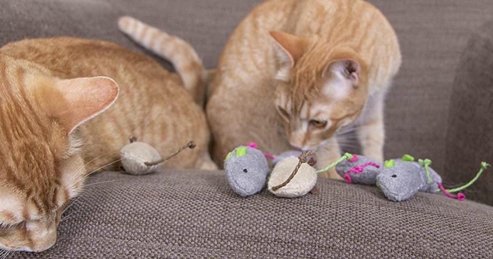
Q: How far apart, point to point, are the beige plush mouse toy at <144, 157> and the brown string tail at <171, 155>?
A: approx 3.5 cm
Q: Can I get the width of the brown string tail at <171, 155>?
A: Best guess: 0.3 cm.
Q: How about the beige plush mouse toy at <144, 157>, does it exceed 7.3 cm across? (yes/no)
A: no
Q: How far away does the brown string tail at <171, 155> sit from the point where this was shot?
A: Roughly 72.0 cm from the viewpoint.
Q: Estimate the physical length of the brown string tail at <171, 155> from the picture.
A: I'd say 6.0 cm.
